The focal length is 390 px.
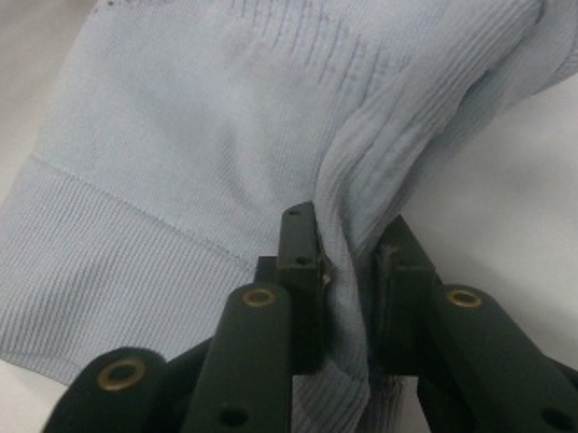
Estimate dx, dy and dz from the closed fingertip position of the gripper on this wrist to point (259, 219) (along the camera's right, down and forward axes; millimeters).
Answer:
(-20, -6, 3)

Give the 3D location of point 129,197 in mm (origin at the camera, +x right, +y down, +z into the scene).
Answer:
(-53, -6, 132)

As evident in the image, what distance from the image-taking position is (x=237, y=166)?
4.78 inches

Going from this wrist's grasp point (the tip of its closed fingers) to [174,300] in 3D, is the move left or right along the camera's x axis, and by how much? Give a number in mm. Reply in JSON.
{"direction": "left", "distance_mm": 46}

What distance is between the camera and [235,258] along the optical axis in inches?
4.49

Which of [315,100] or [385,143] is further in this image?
[315,100]

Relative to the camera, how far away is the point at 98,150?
0.14m

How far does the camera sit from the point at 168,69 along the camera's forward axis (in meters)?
0.14

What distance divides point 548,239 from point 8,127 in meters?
0.24

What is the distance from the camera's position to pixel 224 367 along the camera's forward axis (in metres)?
0.06

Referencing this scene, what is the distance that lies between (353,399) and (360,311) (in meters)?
0.02

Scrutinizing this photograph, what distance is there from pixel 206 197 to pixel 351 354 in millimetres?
67

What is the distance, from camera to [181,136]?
0.435 feet

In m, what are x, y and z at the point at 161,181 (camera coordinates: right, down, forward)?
(-0.042, -0.012, 0.130)

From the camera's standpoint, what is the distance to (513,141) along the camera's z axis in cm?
13.3

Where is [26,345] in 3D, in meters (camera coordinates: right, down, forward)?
(-0.087, 0.043, 0.132)

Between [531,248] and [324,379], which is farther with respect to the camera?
[531,248]

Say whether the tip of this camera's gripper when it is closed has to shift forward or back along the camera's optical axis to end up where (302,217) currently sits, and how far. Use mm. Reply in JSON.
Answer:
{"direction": "back", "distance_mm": 19}

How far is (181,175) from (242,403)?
9.2 centimetres

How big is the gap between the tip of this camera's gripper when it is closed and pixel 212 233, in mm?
35

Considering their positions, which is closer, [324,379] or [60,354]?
[324,379]

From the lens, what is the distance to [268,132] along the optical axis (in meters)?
0.12

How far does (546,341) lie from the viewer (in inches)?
4.50

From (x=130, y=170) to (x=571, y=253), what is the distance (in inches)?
5.68

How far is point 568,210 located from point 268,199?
0.10 metres
